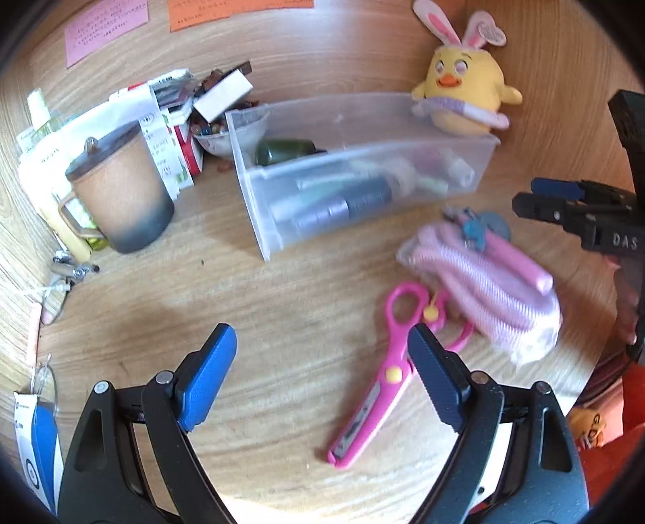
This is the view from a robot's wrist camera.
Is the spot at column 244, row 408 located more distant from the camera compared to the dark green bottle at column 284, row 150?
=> no
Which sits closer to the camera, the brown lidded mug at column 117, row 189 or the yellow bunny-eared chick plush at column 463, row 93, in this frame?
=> the brown lidded mug
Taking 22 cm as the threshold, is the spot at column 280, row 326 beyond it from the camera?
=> no
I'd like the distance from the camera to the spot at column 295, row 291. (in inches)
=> 6.9 in
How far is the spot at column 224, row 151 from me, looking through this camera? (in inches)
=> 10.8 in
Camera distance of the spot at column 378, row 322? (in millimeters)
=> 156 mm
